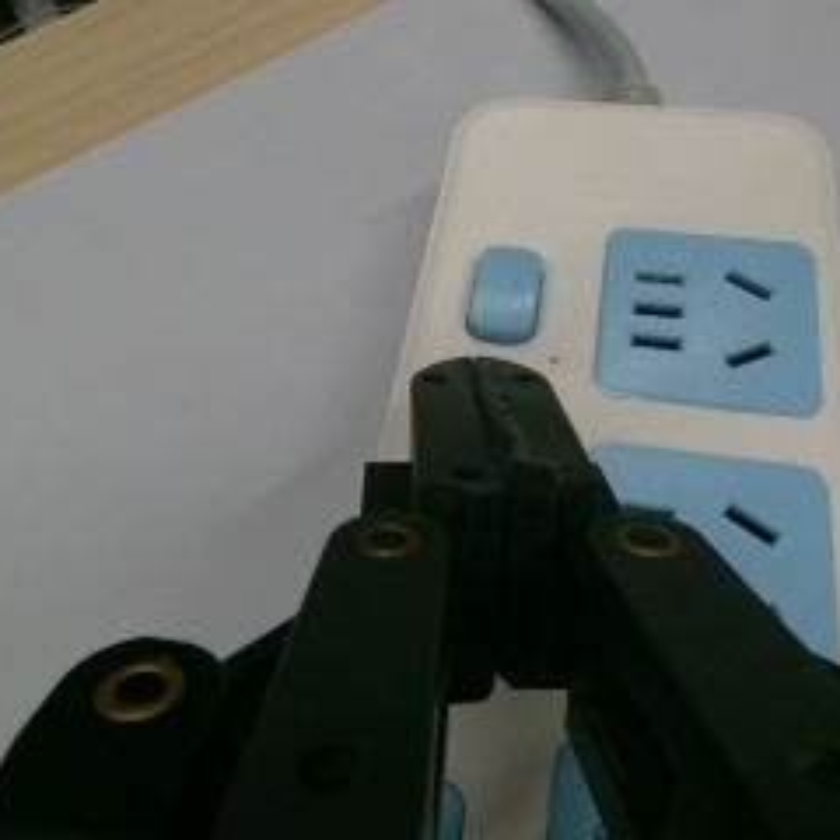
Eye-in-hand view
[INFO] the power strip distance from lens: 13.8 cm
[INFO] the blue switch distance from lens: 12.8 cm
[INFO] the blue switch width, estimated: 1.2 cm
